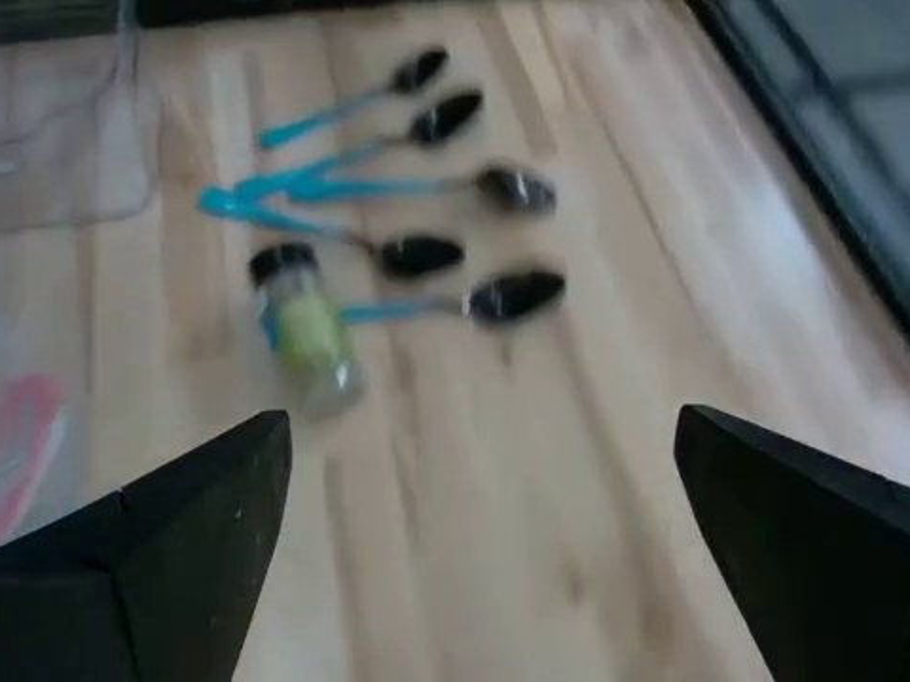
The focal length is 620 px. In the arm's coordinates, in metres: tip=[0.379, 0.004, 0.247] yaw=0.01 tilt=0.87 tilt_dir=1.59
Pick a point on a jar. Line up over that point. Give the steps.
Jar: pixel (302, 328)
Where the gripper would land: (461, 610)
Offset right in the image ≈ -0.092 m
Offset up in the image ≈ 0.146 m
Image right, in the arm's axes = (cos(yaw), sin(yaw)) = (cos(0.01), sin(0.01)) = (1.000, 0.010)
Image up, in the arm's axes = (-sin(yaw), cos(yaw)) = (-0.010, 1.000)
Move = offset right × image right + offset up × image up = -0.092 × (1.000, 0.010) + 0.146 × (-0.010, 1.000) = (-0.093, 0.145) m
Goal = tip + move = (0.379, 0.004) + (-0.093, 0.145) = (0.286, 0.149) m
Distance to move = √((-0.093)² + 0.145²) = 0.172 m
Lined up to begin with (within 0.02 m)? 0.172 ≥ 0.02, so no
